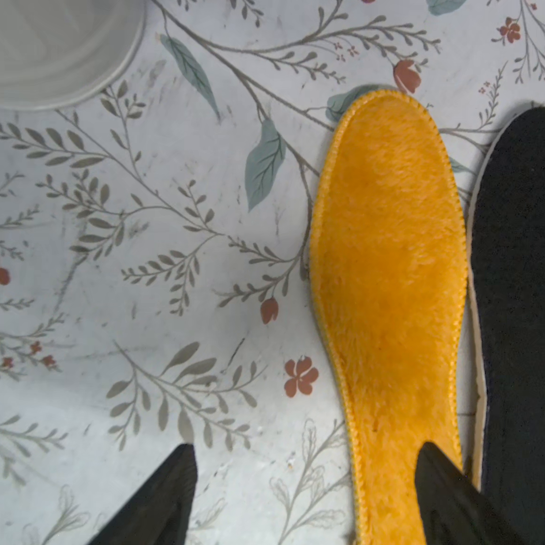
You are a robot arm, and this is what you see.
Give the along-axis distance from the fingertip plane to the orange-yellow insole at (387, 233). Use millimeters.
81 millimeters
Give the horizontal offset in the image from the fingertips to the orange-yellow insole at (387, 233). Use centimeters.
right: 3.9 centimeters
